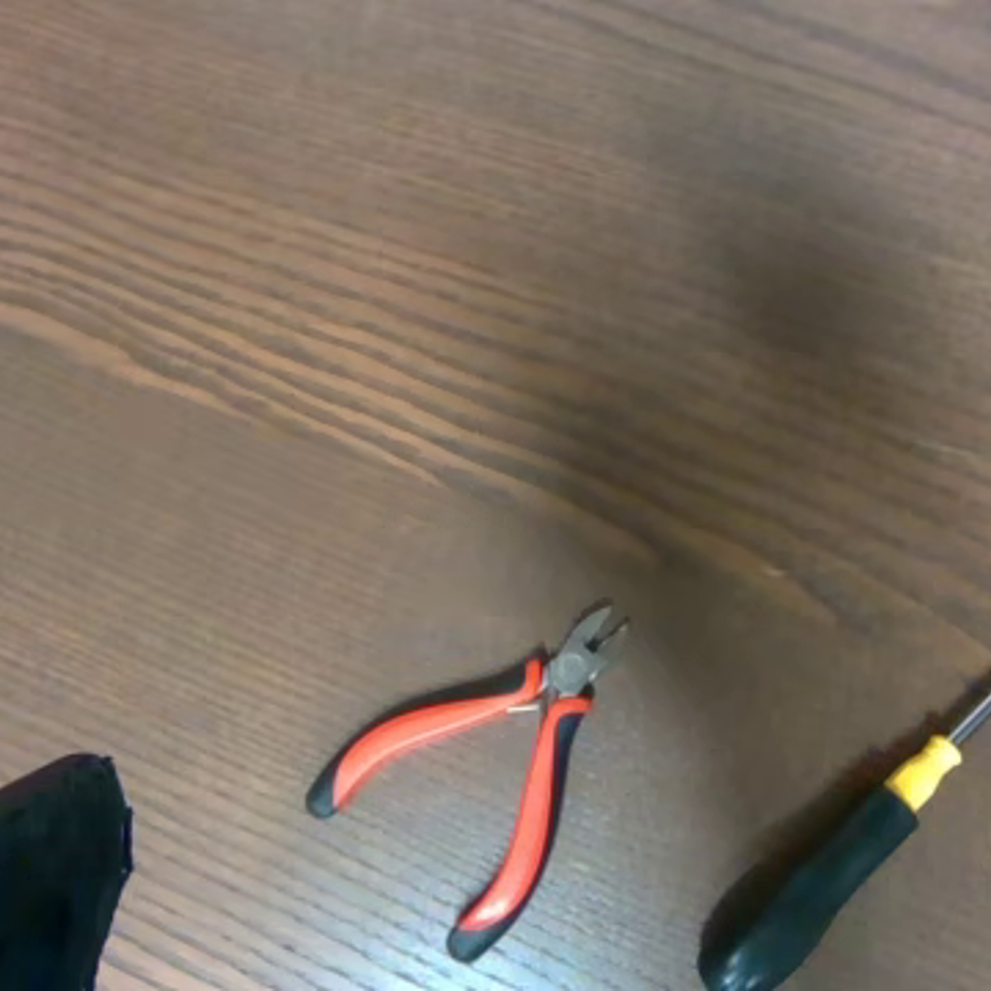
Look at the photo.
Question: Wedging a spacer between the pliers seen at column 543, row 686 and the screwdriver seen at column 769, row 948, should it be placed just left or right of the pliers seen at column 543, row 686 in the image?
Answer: Right

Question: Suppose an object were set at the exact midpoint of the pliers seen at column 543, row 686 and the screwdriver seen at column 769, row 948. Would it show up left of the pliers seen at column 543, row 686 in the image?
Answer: No

